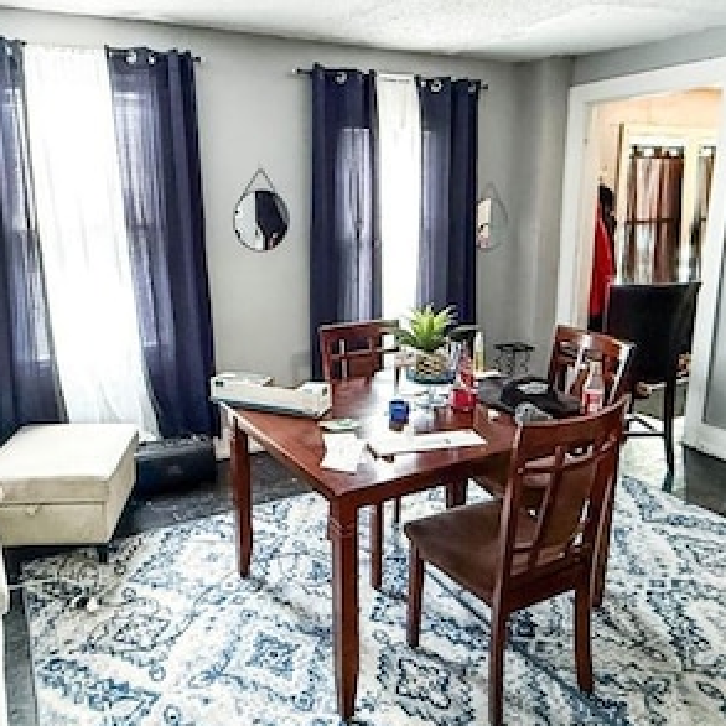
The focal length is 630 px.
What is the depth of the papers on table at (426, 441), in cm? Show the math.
Endpoints: (368, 446), (478, 433)
Physical size ≈ 34.4 cm
Size in the image = sqrt((478 - 368)^2 + (446 - 433)^2) = 111 px
Distance from the camera = focal length * physical size / size in the image = 630 * 34.4 / 111 = 195.2 cm
